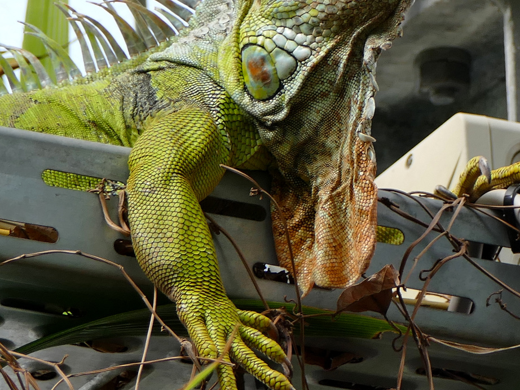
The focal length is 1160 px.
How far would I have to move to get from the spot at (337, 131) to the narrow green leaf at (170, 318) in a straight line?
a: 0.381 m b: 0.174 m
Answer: b
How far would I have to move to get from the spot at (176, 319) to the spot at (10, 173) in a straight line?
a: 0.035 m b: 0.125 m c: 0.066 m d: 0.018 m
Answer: b
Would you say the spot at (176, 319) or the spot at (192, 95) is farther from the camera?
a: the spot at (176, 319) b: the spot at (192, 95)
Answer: b
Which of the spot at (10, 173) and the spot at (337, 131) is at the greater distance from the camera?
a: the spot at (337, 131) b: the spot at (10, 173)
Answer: a
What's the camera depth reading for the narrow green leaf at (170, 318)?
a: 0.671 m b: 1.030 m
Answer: a
